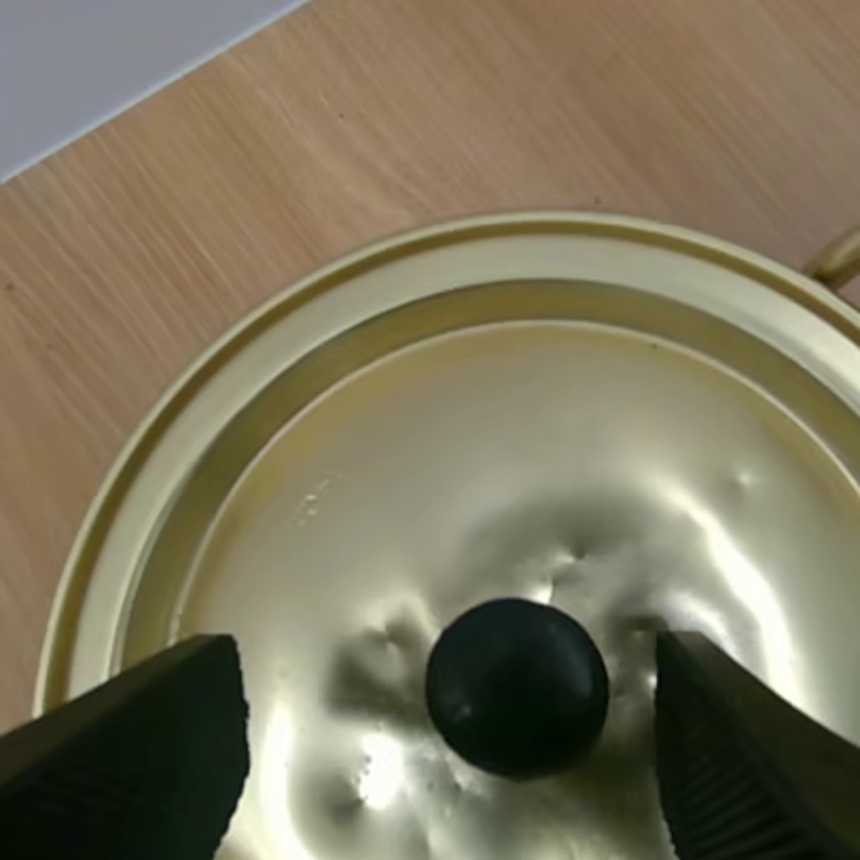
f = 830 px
Work out how far the lid knob at pixel 517,687 is from the camera's viewpoint. Answer: It's roughly 10.8 centimeters from the lens.
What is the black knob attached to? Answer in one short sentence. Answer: The black knob is on top of the gold-coloured lid.
Planning a pinch grasp on the lid knob at pixel 517,687: how wide is it? Answer: Looks like 2.6 centimeters.
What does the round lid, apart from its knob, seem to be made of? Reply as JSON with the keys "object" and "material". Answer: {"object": "lid", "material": "metal"}
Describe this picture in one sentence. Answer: A robot's dark gripper fingers are on either side of a round black knob on a dented, shiny gold-coloured lid, which is on a surface with a wood-grain look.
